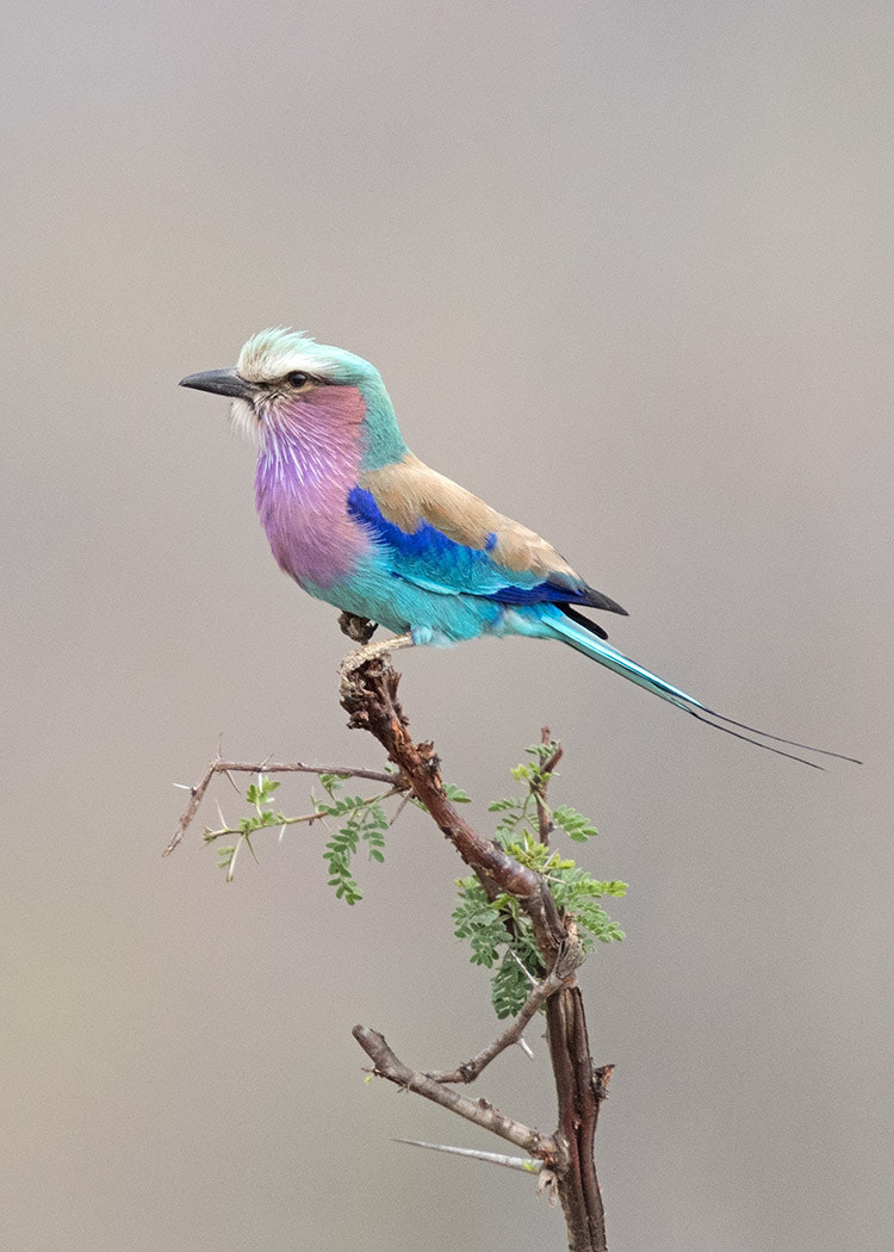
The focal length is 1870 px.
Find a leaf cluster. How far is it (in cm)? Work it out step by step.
Position in the image: (562, 874)
Edge pixels: (503, 1017), (556, 747)
Size in the image = sqrt((556 - 503)^2 + (1017 - 747)^2) = 275 px
Physical size: about 12.1 cm
Depth = focal length * physical size / size in the image = 1870 * 12.1 / 275 = 82.3 cm
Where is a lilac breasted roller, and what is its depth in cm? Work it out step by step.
Position in the image: (401, 519)
Edge pixels: (200, 373), (851, 758)
Size in the image = sqrt((851 - 200)^2 + (758 - 373)^2) = 756 px
Physical size: about 35.7 cm
Depth = focal length * physical size / size in the image = 1870 * 35.7 / 756 = 88.3 cm
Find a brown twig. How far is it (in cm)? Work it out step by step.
Position in the image: (267, 769)
Edge pixels: (190, 799), (395, 774)
Size in the image = sqrt((395 - 190)^2 + (799 - 774)^2) = 207 px
Physical size: about 8.8 cm
Depth = focal length * physical size / size in the image = 1870 * 8.8 / 207 = 79.5 cm
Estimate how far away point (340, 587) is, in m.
0.875
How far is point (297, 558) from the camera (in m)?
0.876
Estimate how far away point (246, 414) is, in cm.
89.3
